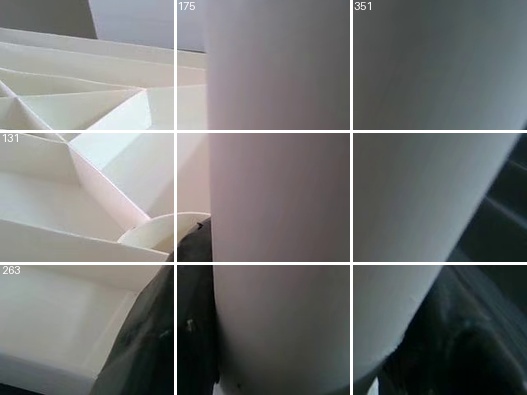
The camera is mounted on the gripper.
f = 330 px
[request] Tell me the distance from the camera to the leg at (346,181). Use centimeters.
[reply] Approx. 5.1 centimetres
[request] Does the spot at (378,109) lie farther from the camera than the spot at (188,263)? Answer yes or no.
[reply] No
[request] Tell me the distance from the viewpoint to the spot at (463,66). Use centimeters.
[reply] Approx. 4.1 centimetres
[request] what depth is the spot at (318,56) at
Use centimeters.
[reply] Approx. 4.3 centimetres
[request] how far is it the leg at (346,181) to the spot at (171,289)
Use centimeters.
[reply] Approx. 3.7 centimetres
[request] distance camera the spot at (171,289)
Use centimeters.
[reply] Approx. 6.1 centimetres
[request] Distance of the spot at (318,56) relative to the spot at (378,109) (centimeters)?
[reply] Approx. 1.1 centimetres
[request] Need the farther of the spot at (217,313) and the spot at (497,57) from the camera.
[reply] The spot at (217,313)
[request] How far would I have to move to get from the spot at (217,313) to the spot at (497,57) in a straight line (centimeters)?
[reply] Approx. 6.0 centimetres
